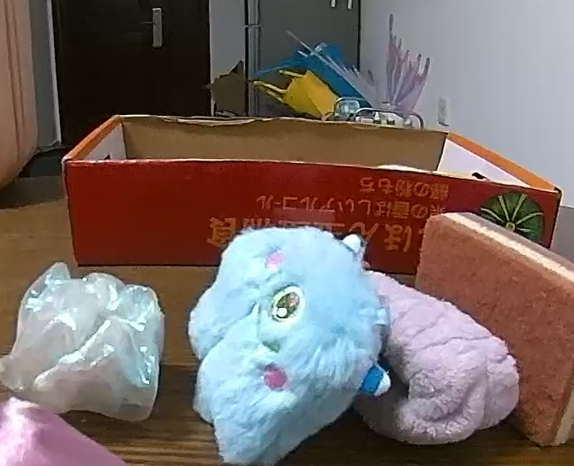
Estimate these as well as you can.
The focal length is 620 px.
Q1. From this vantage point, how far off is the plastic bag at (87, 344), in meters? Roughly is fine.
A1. 0.21 meters

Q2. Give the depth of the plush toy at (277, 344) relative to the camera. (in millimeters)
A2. 202 millimeters

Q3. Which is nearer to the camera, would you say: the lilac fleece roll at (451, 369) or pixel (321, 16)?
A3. the lilac fleece roll at (451, 369)

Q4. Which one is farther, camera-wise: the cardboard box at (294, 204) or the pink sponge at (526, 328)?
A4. the cardboard box

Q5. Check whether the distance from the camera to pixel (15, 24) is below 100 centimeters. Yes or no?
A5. yes

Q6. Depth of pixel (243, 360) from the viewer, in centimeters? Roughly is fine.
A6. 21 centimeters

